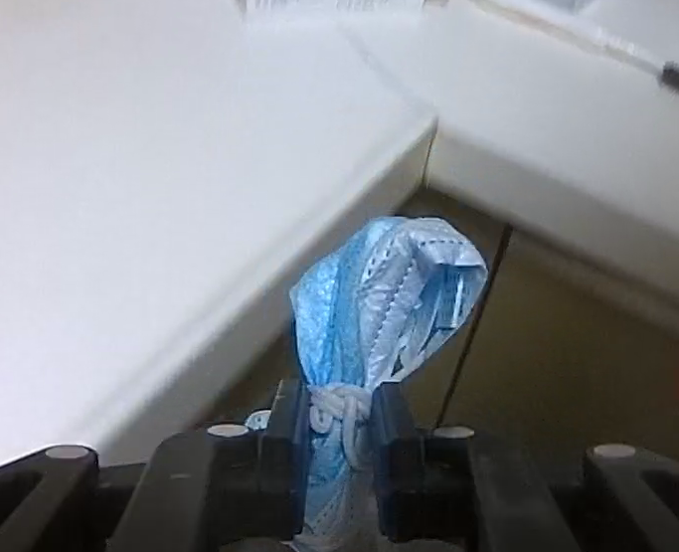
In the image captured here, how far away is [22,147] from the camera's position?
31.4 cm

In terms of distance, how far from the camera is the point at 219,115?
0.348 metres

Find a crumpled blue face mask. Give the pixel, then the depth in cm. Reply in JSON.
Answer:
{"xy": [390, 299], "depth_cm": 15.2}

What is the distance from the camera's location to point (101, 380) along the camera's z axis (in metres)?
0.232

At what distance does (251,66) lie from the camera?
1.263ft

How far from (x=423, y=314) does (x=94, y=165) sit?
0.209 m

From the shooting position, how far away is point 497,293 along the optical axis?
43.9 cm

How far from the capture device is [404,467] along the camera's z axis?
10.5cm

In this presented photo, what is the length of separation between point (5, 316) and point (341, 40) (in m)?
0.262

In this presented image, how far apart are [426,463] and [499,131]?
286 mm

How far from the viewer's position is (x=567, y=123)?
14.92 inches

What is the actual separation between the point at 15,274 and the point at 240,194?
0.327ft

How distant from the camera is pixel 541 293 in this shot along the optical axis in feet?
1.377

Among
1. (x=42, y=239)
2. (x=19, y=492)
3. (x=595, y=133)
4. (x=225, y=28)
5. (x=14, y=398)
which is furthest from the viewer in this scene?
(x=225, y=28)

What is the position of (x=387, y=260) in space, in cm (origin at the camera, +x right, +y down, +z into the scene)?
(1.0, -0.3, 15.1)

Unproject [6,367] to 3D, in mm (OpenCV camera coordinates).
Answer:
(-111, 32, 229)

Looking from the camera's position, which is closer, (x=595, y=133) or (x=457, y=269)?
(x=457, y=269)

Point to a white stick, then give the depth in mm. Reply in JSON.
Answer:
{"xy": [591, 40], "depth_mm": 453}

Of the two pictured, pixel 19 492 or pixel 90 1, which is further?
pixel 90 1
